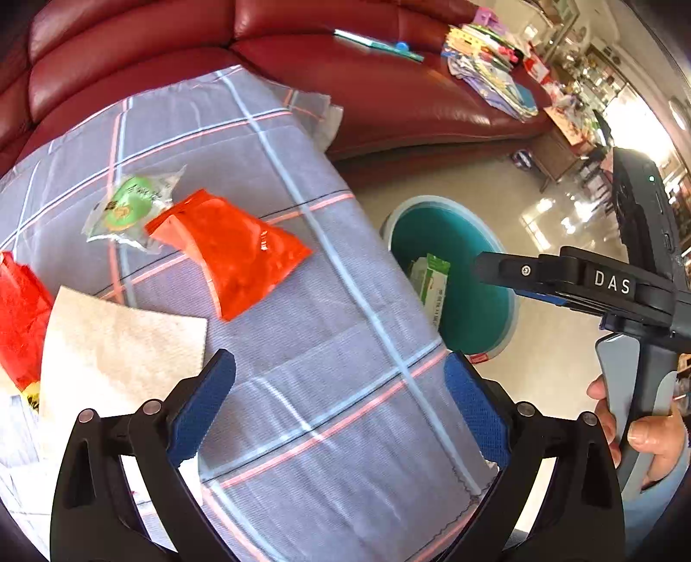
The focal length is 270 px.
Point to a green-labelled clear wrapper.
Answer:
(129, 207)

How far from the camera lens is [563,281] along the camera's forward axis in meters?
0.084

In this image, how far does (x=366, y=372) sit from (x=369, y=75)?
0.680 meters

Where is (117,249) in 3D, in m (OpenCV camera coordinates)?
(-0.185, -0.027, 0.166)

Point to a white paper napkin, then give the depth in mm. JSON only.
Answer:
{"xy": [116, 350], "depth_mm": 129}

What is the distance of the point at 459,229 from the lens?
38.4 cm

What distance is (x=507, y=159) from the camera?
1418 mm

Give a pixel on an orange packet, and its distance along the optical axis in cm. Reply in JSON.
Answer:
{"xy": [233, 250], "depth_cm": 16.5}

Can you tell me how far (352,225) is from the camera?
226 millimetres

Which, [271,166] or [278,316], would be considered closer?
[278,316]

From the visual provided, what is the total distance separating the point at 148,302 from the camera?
0.525ft

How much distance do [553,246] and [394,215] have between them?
1509mm

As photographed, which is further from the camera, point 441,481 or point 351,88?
point 351,88

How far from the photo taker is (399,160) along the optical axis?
2.196ft

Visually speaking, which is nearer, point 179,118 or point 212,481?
point 212,481

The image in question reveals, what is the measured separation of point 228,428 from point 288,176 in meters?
0.215

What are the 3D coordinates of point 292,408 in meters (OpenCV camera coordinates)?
(-0.030, 0.084, 0.160)

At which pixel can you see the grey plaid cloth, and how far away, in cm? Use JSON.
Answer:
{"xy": [302, 302], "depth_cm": 19.0}

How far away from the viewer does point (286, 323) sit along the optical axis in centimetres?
18.2

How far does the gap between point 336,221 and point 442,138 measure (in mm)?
624

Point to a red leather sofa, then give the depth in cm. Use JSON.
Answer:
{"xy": [345, 87], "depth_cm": 47.0}

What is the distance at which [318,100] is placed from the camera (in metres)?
0.404

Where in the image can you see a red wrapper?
(17, 320)
